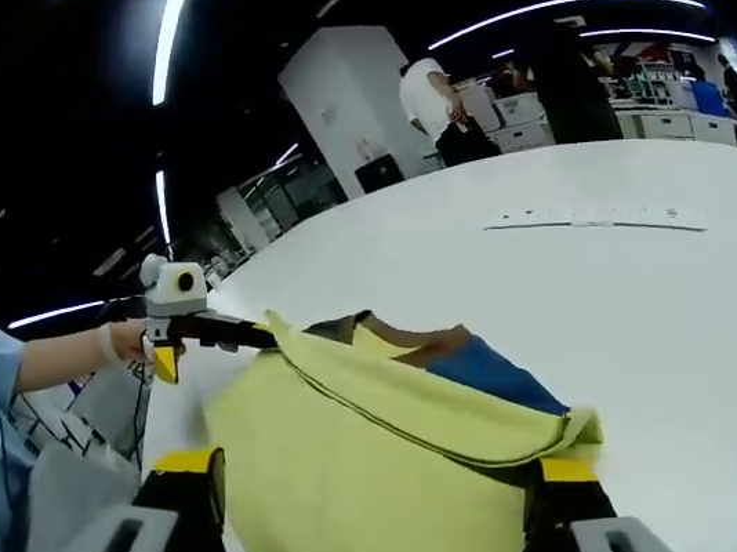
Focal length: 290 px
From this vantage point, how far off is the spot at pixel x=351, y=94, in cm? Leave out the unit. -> 244.8
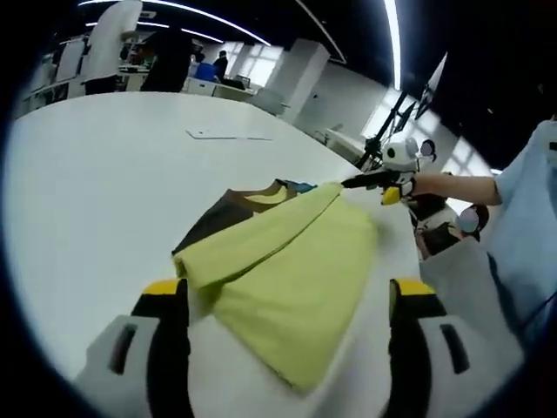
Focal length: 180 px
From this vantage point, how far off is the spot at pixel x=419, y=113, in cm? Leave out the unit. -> 84.3
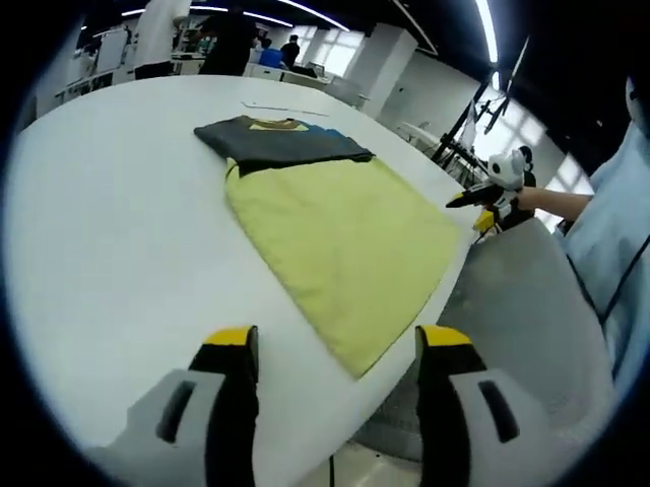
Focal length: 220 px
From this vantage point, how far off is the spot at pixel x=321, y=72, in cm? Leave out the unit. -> 330.5
